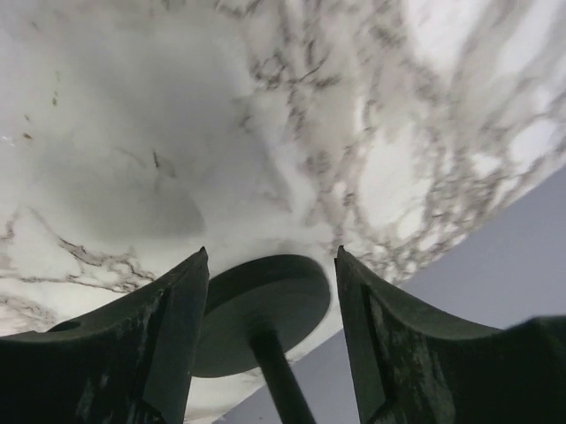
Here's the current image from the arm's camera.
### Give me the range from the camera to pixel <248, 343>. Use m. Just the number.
0.223

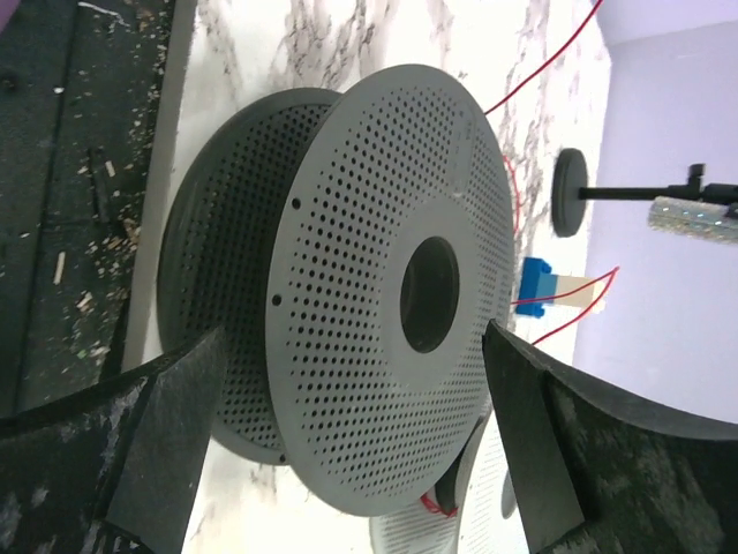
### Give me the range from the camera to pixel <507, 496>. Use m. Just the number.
0.346

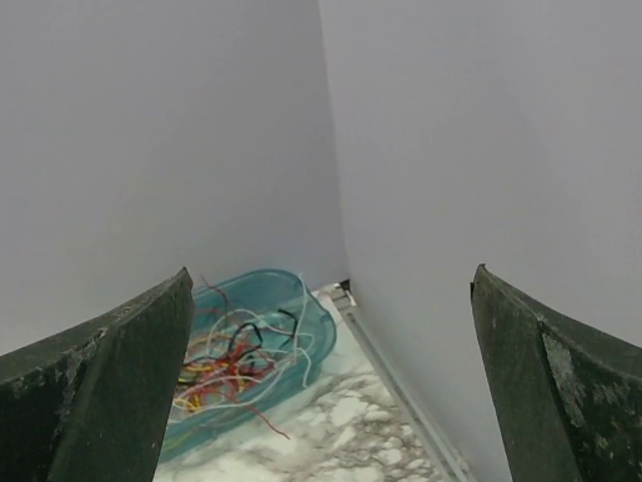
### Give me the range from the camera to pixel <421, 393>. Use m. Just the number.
0.744

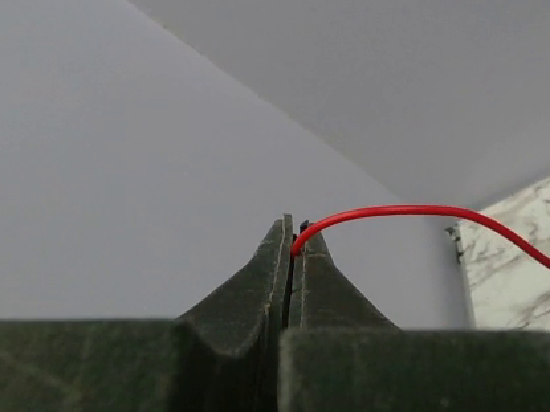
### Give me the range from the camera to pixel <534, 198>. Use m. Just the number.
0.770

